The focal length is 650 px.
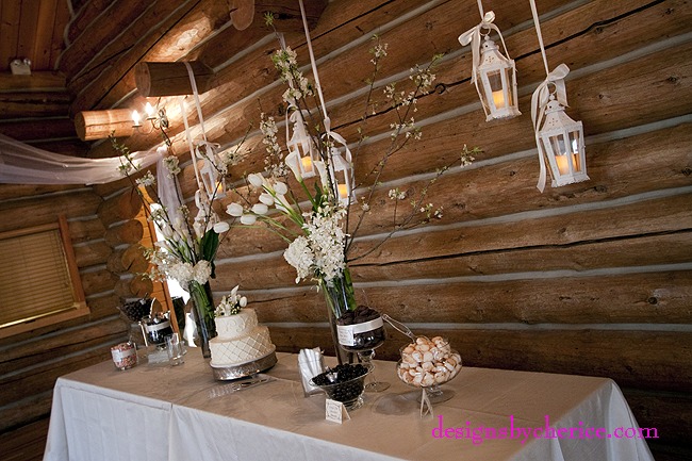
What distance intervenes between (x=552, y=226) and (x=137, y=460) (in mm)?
2358

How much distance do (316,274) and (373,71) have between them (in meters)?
1.37

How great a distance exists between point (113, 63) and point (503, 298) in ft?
14.9

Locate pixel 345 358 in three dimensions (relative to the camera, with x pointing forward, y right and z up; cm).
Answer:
(295, 0, -58)

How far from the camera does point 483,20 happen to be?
2734 millimetres

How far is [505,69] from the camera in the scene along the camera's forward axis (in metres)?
2.71

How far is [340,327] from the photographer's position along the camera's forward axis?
2652 millimetres

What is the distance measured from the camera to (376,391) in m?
2.58

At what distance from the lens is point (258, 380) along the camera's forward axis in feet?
10.3

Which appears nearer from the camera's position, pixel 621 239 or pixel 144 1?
pixel 621 239

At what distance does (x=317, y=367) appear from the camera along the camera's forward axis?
9.06ft

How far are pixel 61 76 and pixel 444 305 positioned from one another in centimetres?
538

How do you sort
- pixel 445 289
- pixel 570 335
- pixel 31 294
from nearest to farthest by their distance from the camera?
pixel 570 335, pixel 445 289, pixel 31 294

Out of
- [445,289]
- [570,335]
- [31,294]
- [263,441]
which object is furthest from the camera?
[31,294]

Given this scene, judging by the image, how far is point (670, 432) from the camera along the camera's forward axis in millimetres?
2713

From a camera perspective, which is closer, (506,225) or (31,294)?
(506,225)

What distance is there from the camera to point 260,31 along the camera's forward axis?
3.85 meters

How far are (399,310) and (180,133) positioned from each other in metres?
2.74

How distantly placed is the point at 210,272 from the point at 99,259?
395 centimetres

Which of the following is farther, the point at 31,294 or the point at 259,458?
the point at 31,294

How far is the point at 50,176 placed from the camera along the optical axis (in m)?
5.52

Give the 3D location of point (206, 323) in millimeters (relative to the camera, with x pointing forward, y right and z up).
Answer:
(3906, -845, -559)

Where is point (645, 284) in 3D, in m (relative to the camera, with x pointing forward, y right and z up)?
(2.66, 1.23, -0.22)
